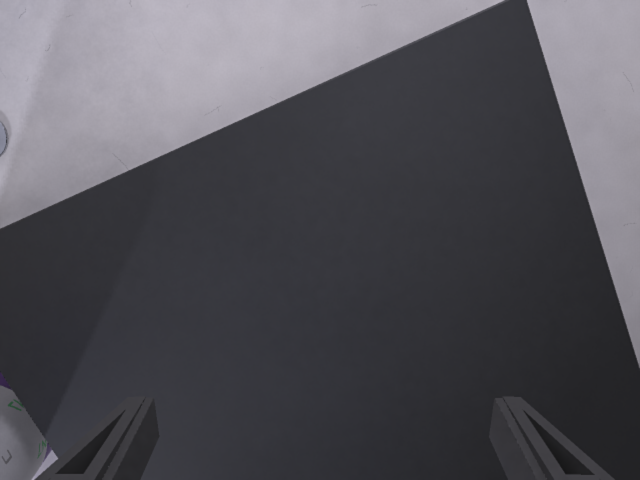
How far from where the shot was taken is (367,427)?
0.740 ft

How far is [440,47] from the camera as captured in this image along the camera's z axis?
0.20m

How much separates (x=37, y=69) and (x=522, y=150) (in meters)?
0.22

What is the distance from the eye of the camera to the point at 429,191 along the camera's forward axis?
0.21 meters

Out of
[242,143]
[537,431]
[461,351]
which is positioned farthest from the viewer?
[461,351]

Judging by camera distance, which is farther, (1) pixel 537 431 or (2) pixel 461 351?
(2) pixel 461 351

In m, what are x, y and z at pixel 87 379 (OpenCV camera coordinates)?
(-0.098, 0.059, 0.207)

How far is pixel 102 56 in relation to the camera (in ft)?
0.74

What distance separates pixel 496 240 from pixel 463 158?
3.9cm

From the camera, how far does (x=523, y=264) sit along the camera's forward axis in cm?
21.7

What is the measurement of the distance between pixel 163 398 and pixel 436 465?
13.1 centimetres

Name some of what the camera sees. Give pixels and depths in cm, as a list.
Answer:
- box [338, 280]: 21.0 cm

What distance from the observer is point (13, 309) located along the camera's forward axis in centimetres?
19.7

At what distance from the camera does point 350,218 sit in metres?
0.20

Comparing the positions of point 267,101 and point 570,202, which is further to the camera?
point 267,101

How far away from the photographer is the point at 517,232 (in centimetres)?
21.4

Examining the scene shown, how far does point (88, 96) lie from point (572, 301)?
0.791 feet

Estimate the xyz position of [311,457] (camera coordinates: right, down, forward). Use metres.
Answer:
(-0.004, 0.100, 0.225)
